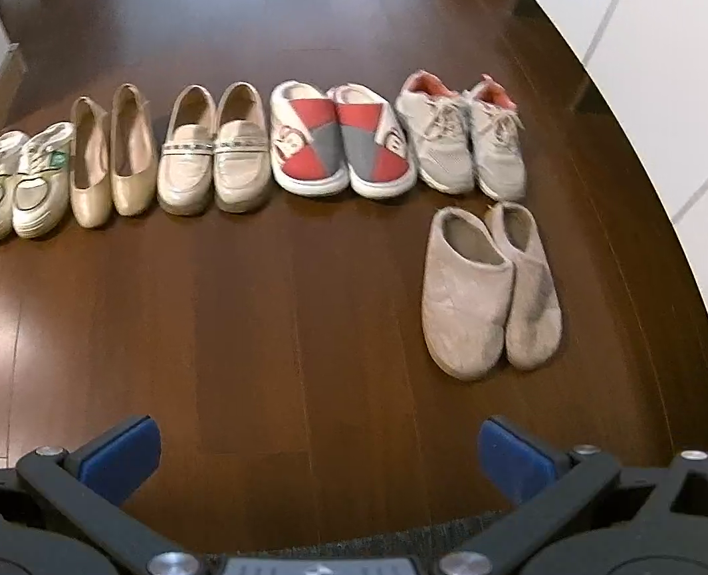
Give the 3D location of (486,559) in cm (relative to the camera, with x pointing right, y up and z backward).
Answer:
(1.9, -3.8, -6.2)

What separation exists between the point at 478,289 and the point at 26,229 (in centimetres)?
70.7

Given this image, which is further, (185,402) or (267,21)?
(267,21)

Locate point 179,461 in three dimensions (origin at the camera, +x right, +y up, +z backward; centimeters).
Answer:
(-22.1, -22.1, -58.1)

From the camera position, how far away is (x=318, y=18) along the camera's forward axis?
1.051 metres

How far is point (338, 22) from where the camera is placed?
1051 mm

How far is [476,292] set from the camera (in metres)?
0.679

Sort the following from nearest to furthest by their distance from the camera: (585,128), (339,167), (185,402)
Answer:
(185,402) < (339,167) < (585,128)

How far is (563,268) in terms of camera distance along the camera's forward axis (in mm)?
793

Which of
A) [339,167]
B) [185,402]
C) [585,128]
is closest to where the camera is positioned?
[185,402]

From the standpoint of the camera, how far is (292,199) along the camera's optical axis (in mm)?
790

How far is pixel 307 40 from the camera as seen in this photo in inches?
39.51

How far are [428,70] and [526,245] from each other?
46.8 centimetres

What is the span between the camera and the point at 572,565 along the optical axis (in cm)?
5.6

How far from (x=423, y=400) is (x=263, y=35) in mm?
843

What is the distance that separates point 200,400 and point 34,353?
0.882 feet

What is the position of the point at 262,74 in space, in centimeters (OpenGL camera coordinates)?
(-17.9, 43.1, -93.4)

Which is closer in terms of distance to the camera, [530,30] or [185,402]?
[185,402]

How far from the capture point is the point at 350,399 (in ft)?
2.132

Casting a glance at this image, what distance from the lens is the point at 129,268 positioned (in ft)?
2.297

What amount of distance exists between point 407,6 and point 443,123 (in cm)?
53.3

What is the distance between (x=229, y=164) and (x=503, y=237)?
17.39 inches

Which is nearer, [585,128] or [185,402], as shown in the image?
[185,402]
